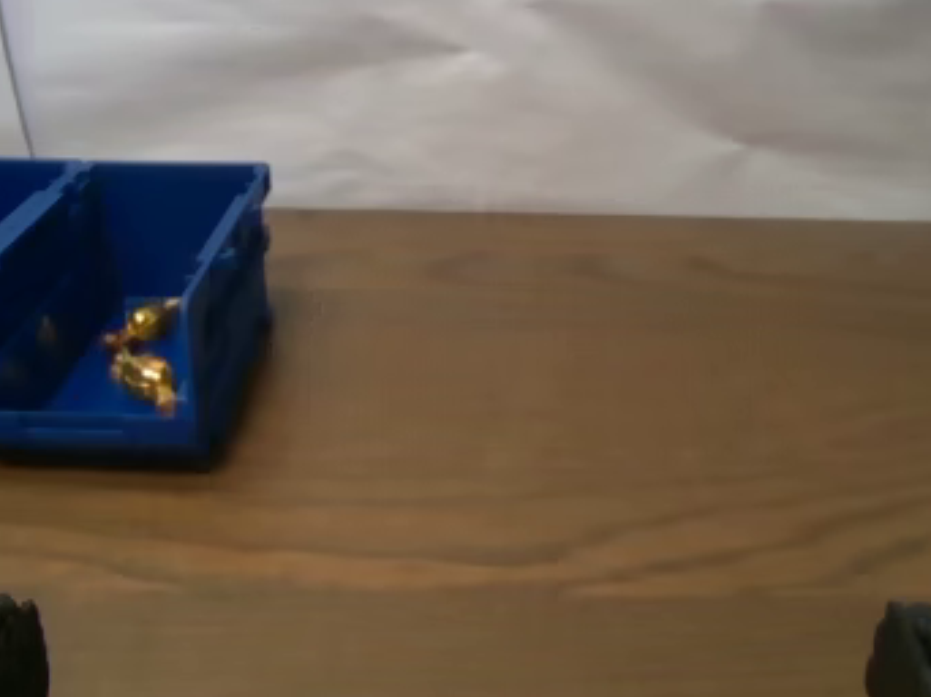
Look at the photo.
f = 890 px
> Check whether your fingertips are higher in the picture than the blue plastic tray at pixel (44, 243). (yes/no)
No
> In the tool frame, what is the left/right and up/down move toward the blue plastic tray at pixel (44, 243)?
7.8in to the left; 3.3in down
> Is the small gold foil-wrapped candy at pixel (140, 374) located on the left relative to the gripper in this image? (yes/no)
Yes
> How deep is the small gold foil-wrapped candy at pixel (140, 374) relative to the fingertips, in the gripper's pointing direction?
Around 11.2in
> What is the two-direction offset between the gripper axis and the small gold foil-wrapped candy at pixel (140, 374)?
6.3in to the left; 5.6in down
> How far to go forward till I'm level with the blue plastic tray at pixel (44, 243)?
Around 11.9in
